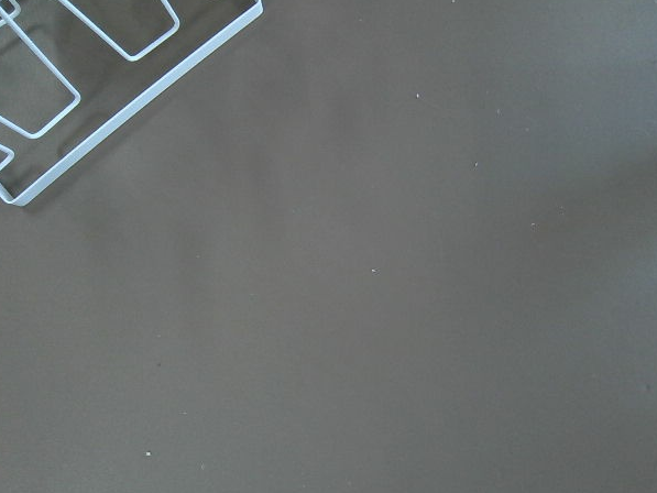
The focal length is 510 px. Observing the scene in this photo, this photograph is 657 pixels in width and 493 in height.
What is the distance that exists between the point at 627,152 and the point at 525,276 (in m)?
0.122

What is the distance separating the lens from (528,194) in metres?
0.375

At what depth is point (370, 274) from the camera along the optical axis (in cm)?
36.9

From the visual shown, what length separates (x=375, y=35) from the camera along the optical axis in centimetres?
38.0

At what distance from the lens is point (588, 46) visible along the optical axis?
38.3 cm

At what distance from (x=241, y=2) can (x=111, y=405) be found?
0.996 ft

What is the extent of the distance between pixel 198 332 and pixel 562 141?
0.300m

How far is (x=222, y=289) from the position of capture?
366mm

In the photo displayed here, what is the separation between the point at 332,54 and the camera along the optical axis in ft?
1.240

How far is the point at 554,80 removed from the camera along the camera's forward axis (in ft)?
1.249

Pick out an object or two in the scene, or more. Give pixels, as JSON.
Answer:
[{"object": "wire rack", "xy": [140, 103]}]

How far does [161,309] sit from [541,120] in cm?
31.0

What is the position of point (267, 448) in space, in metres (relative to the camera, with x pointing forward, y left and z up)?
(0.359, 0.043, -0.142)

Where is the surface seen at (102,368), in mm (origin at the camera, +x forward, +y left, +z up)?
(360, 158, -85)

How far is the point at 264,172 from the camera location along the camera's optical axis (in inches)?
14.62
